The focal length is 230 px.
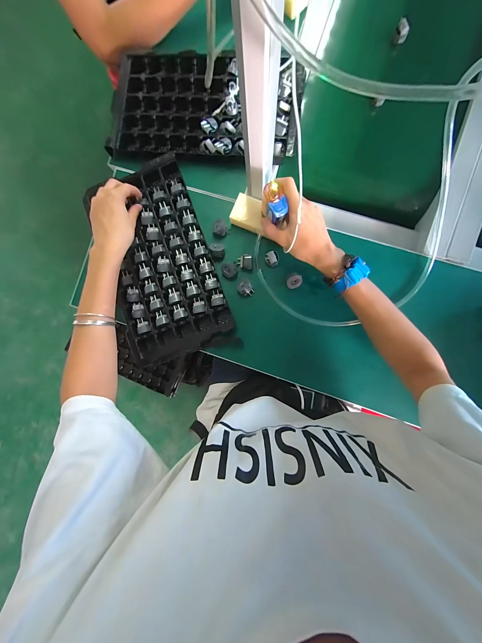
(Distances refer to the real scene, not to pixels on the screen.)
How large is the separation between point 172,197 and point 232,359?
1.075 feet

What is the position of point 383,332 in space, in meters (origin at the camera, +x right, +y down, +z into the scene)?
(0.218, 0.016, 0.359)

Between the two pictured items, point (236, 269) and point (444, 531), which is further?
point (236, 269)

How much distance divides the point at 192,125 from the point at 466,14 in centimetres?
55.4

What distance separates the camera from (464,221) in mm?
419

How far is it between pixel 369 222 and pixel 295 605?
543 mm

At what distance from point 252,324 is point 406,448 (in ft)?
0.941

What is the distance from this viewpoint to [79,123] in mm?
1443

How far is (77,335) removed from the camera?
13.36 inches

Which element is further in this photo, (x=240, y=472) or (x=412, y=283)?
(x=412, y=283)

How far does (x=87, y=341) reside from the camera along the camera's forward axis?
0.340m

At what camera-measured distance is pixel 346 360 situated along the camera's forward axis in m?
0.428

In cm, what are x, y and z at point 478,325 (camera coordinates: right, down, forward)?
(41.4, 0.6, 41.0)

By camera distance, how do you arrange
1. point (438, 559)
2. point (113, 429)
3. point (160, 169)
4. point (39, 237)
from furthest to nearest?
point (39, 237)
point (160, 169)
point (113, 429)
point (438, 559)

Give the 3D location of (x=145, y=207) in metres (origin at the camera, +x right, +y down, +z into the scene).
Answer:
(-0.182, -0.218, 0.447)

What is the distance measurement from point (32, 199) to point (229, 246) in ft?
5.337

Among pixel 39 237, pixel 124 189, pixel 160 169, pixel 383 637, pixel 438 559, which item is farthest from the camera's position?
pixel 39 237

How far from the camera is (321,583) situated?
15.6 cm

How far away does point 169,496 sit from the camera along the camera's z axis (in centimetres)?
22.1

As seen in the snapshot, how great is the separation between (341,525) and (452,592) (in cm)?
6.6

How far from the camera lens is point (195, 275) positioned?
43.7cm

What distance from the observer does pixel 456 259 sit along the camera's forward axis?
420mm
